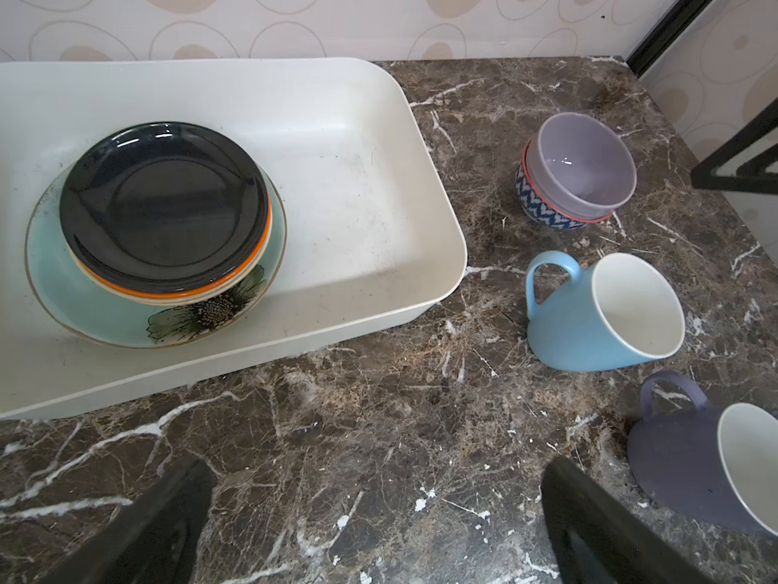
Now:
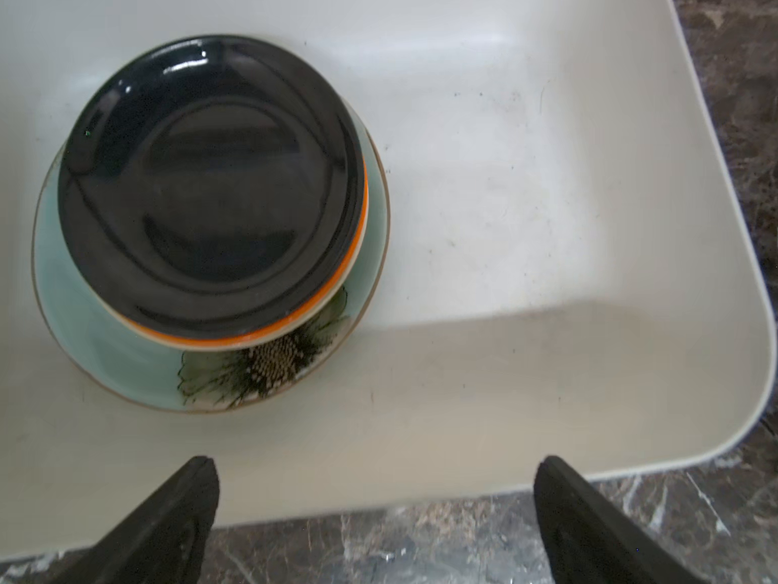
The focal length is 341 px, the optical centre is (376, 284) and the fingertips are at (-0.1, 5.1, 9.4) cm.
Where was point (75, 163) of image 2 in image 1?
[77, 184]
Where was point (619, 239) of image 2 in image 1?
[417, 226]
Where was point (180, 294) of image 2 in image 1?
[148, 267]
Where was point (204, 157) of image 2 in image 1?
[162, 190]
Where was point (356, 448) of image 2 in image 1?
[278, 365]
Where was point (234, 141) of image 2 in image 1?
[183, 181]
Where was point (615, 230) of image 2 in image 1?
[415, 222]
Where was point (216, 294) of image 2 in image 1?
[174, 267]
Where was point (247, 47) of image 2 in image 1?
[193, 129]
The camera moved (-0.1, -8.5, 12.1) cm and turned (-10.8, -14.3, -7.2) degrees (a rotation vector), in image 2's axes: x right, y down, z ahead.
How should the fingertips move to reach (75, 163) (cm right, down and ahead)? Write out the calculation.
Same point in image 1: (77, 184)
Lens distortion: small
Without the rotation = (77, 184) rotated by (10.8, 14.3, 7.2) degrees = (203, 103)
Shift in x = 203 - 75 = 128 px
Pixels from centre = 203 - 376 = -173 px
Depth = (focal length * move right - pixels from centre * move ahead) / shift = (341 * (-0.1) - (-173) * 12.1) / 128 = (-34.1 - (-2093.3)) / 128 = 2059.2 / 128 = 16.1 cm
Right of the camera ≈ -14.2 cm
Down from the camera ≈ -5.4 cm
From the fingertips = (right, down, depth) - fingertips = (-14.2, -5.4, 16.1) - (-0.1, 5.1, 9.4) = (-14.1, -10.5, 6.7) cm
Would the fingertips close on that exact spot? no
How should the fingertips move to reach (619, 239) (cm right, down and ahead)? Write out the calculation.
Same point in image 1: (417, 226)
Lens distortion: small
Without the rotation = (417, 226) rotated by (10.8, 14.3, 7.2) degrees = (525, 162)
Shift in x = 525 - 619 = -94 px
Pixels from centre = 525 - 376 = 149 px
Depth = (focal length * move right - pixels from centre * move ahead) / shift = (341 * (-0.1) - 149 * 12.1) / (-94) = (-34.1 - 1802.9) / (-94) = -1837 / (-94) = 19.5 cm
Right of the camera ≈ 14.0 cm
Down from the camera ≈ -2.4 cm
From the fingertips = (right, down, depth) - fingertips = (14.0, -2.4, 19.5) - (-0.1, 5.1, 9.4) = (14.1, -7.5, 10.1) cm
Would the fingertips close on that exact spot? no
